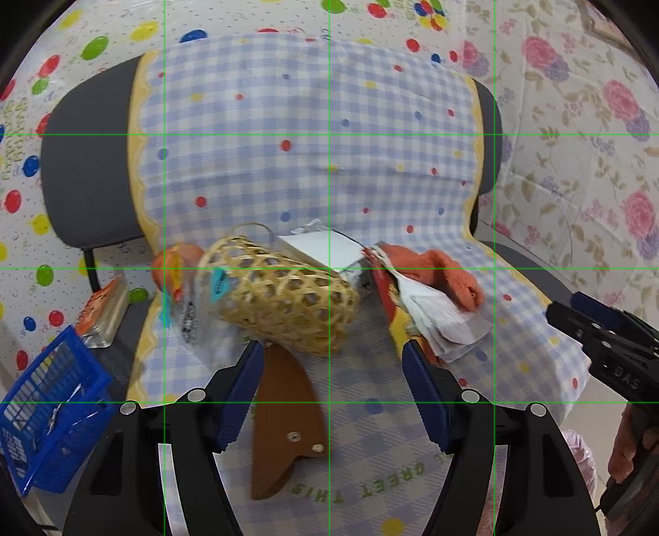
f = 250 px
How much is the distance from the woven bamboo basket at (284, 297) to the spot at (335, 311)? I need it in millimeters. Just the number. 39
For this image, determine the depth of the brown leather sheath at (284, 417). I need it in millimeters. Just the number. 163
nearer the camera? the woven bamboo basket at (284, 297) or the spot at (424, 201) woven bamboo basket at (284, 297)
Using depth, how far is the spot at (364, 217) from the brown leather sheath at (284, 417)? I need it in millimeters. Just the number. 313
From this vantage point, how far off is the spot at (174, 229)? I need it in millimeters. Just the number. 288
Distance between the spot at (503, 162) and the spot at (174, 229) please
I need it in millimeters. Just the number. 772
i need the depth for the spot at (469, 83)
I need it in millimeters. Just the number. 327
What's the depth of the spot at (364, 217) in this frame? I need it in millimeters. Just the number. 389
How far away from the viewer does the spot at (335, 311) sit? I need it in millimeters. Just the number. 179
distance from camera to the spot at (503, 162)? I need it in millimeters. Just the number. 528
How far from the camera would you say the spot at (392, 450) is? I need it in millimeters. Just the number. 144
